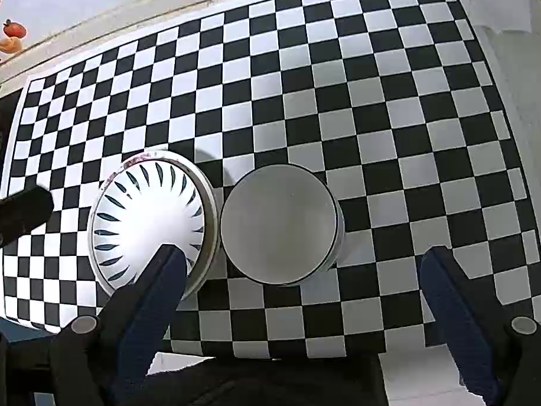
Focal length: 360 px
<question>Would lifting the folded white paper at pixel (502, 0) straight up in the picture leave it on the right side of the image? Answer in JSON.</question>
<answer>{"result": "yes"}</answer>
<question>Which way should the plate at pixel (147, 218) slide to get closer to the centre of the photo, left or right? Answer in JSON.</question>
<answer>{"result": "right"}</answer>
